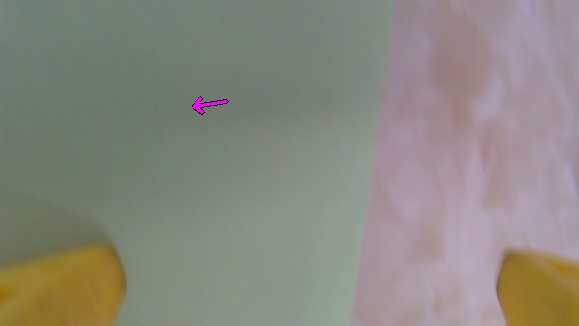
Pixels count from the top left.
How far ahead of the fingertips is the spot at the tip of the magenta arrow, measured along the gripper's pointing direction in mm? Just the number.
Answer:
23
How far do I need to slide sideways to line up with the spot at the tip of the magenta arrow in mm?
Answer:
30 left
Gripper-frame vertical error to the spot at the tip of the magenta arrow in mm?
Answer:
33 up
